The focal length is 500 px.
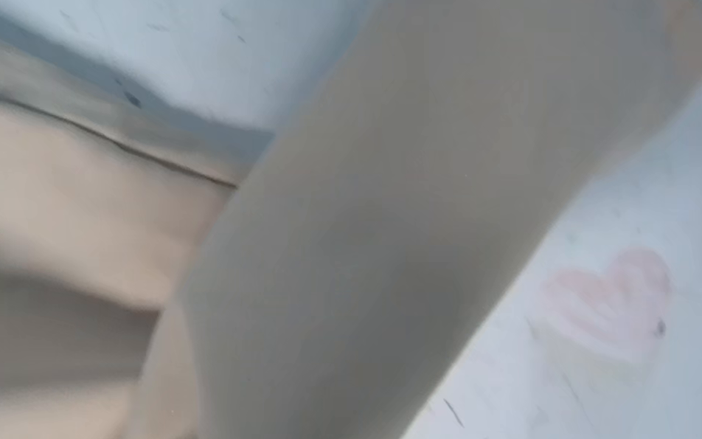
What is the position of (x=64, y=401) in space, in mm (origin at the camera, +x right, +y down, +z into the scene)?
(-94, 56, 146)

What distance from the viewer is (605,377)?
0.568 feet

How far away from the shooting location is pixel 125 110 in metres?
0.170

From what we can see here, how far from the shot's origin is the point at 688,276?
0.576 ft

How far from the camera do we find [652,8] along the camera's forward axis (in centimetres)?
18.0

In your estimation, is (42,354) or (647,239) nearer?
(42,354)

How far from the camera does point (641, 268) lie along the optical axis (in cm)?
17.6

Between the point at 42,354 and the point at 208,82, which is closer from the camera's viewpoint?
the point at 42,354

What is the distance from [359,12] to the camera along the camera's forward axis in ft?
0.587

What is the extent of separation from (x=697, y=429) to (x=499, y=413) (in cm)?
5.6

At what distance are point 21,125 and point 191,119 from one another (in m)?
0.060

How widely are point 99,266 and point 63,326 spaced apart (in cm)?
2.3

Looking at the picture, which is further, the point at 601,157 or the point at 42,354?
the point at 601,157

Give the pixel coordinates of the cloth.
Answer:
(414, 195)

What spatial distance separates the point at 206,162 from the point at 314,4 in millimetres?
64

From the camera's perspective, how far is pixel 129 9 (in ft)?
0.581

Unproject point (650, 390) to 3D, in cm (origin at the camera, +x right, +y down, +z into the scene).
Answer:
(8.9, 5.0, 17.3)

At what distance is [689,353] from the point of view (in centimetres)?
17.4
